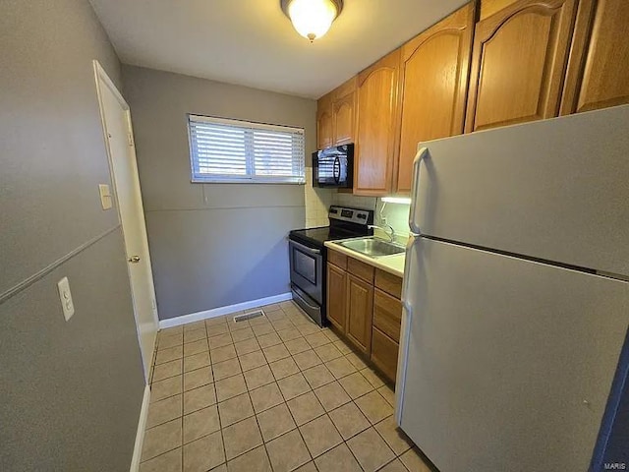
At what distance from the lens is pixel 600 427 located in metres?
0.69

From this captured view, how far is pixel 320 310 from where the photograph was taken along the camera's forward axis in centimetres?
254

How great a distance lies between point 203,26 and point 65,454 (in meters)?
2.16

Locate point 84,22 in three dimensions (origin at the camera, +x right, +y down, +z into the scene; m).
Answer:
(-1.18, -1.09, 1.25)

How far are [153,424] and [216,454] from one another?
0.50 m

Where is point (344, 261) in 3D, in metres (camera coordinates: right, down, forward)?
(0.26, 0.22, 2.15)

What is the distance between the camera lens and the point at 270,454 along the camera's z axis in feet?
4.44

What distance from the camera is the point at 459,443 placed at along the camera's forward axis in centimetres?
110

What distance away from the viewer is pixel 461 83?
142cm

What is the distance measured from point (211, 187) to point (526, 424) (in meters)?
2.74

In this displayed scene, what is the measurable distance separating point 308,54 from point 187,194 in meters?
1.67

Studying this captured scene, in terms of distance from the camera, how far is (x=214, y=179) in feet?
8.36

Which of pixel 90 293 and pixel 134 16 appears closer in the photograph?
pixel 90 293

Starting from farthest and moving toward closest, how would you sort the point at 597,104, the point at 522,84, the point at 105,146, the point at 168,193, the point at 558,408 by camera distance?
1. the point at 168,193
2. the point at 105,146
3. the point at 522,84
4. the point at 597,104
5. the point at 558,408

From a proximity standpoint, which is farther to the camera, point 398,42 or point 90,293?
point 398,42

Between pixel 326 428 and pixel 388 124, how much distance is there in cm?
218

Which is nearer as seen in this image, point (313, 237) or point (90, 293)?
point (90, 293)

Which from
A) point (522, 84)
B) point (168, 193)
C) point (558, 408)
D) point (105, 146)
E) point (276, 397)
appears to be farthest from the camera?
point (168, 193)

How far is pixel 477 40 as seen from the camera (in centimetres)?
133

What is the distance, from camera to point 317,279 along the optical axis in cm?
250

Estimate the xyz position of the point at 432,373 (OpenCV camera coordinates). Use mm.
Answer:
(582, 673, 1197)

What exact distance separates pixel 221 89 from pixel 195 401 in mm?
2706

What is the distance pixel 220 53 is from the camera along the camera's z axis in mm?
1899
